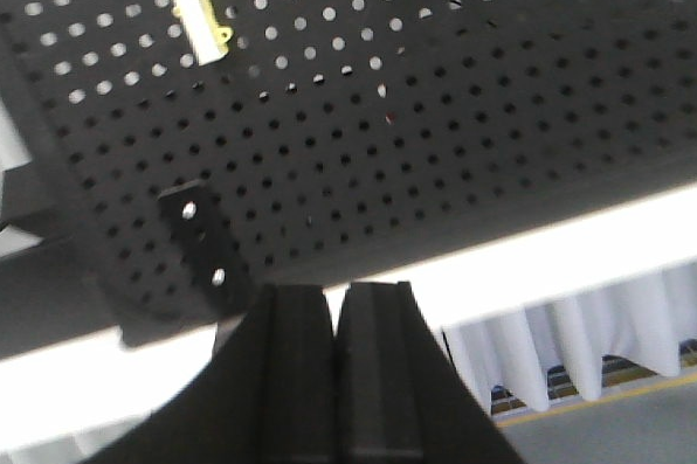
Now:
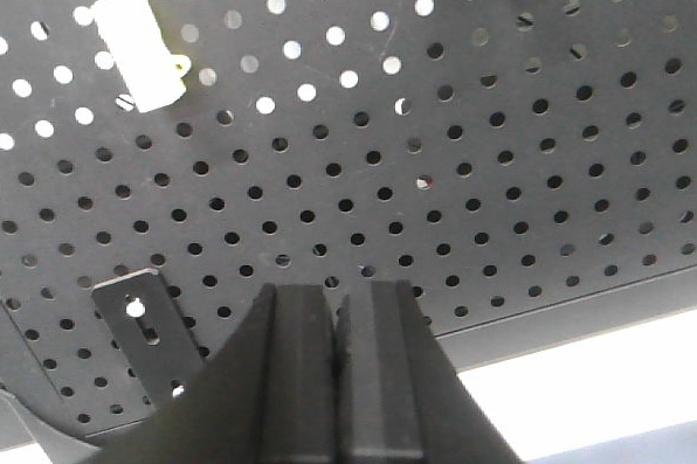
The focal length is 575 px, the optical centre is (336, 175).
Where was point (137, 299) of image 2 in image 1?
[190, 204]
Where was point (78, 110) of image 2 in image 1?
[155, 65]
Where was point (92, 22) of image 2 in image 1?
[168, 5]
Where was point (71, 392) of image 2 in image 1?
[138, 277]
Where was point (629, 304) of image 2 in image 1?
[541, 210]
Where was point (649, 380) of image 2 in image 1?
[556, 264]
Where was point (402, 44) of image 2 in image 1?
[374, 19]
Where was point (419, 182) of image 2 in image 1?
[387, 118]
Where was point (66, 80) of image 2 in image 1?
[148, 44]
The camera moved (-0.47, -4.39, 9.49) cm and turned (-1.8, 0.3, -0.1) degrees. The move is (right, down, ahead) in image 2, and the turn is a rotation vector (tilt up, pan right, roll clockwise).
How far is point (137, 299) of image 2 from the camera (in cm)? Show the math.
In image 1: (190, 204)
Lens distortion: small
Corrected for the turn = (190, 204) rotated by (1.8, -0.3, 0.1) degrees = (187, 186)
Parallax in y = 186 - 299 = -113 px
Pixels from centre = 186 - 175 = 11 px
Depth = (focal length * move down - pixels from centre * move ahead) / parallax = (575 * (-4.39) - 11 * 9.49) / (-113) = (-2524.25 - 104.39) / (-113) = -2628.64 / (-113) = 23.3 cm
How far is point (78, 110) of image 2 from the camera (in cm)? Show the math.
In image 1: (155, 65)
Lens distortion: small
Corrected for the turn = (155, 65) rotated by (1.8, -0.3, 0.1) degrees = (151, 46)
Parallax in x = 151 - 78 = 73 px
Pixels from centre = 151 - 336 = -185 px
Depth = (focal length * move right - pixels from centre * move ahead) / parallax = (575 * (-0.47) - (-185) * 9.49) / 73 = (-270.25 - (-1755.65)) / 73 = 1485.4 / 73 = 20.3 cm
